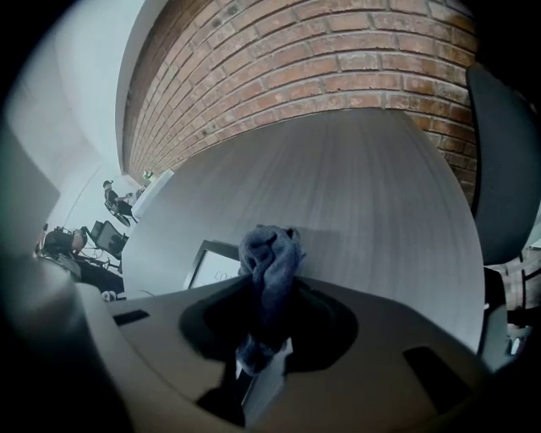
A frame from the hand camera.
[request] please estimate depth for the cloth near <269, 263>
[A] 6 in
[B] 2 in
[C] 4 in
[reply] [C] 4 in
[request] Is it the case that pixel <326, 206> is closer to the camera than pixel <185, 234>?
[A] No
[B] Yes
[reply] [B] Yes
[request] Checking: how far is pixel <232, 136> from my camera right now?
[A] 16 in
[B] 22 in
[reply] [B] 22 in
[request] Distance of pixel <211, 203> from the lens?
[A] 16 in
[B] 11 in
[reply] [B] 11 in
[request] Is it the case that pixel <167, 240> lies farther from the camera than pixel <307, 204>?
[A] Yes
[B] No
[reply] [A] Yes
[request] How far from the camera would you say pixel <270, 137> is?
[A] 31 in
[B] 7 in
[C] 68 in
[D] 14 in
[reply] [D] 14 in
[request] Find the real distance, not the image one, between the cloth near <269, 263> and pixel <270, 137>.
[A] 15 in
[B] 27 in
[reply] [A] 15 in
